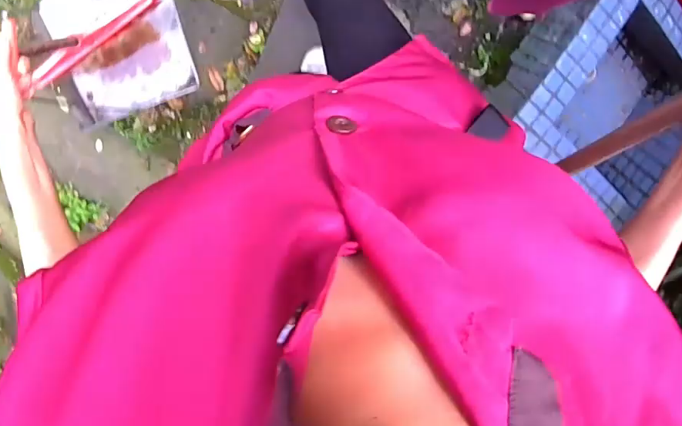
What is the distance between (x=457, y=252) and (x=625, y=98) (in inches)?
58.48

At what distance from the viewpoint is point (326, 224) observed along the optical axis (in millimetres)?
201

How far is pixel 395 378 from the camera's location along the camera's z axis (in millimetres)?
172

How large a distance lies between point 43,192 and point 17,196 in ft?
0.090

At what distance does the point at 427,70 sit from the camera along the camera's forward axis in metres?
0.483

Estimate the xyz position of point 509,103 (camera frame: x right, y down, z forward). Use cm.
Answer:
(43.2, -25.7, 112.0)

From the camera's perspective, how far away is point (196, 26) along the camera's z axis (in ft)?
3.958

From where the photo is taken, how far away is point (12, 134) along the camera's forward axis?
1.223 ft

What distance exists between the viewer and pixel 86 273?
0.213 meters

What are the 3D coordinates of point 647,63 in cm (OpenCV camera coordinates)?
(107.9, -43.2, 131.6)

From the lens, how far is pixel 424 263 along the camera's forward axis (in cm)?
19.5

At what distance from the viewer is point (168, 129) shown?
1.327 metres

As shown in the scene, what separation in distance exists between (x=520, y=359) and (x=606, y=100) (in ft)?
4.851

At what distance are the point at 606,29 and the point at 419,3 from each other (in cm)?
53.0

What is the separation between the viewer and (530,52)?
1.161 meters

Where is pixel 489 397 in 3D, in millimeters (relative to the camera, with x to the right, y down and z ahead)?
(55, 69, 158)
